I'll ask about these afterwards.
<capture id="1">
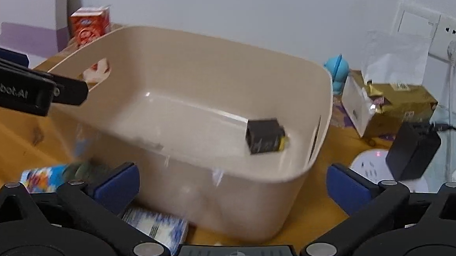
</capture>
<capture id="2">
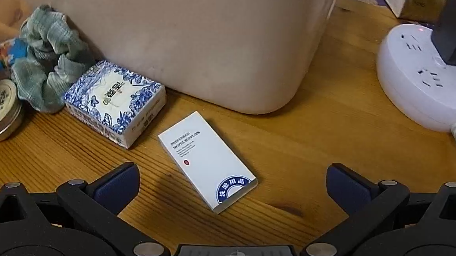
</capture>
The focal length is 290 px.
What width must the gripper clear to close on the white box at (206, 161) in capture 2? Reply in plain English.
To grasp the white box at (206, 161) in capture 2, the gripper must open about 3.0 cm.

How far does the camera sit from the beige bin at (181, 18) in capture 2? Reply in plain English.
The beige bin at (181, 18) in capture 2 is at a depth of 15.1 cm.

